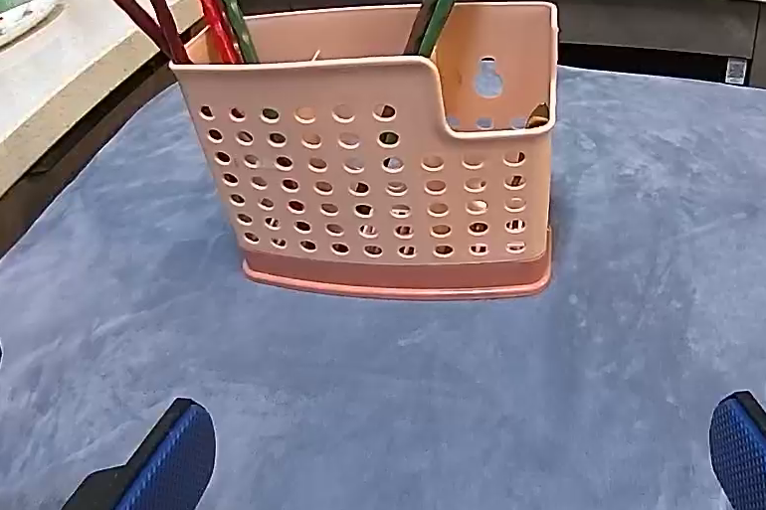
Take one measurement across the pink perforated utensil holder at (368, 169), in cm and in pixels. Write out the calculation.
Actual size ≈ 15.8 cm
Edges: (365, 7), (365, 295)
Size in the image = 295 − 7 = 288 px
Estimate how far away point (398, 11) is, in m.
0.297
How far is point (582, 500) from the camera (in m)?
0.247
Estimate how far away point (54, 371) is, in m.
0.308
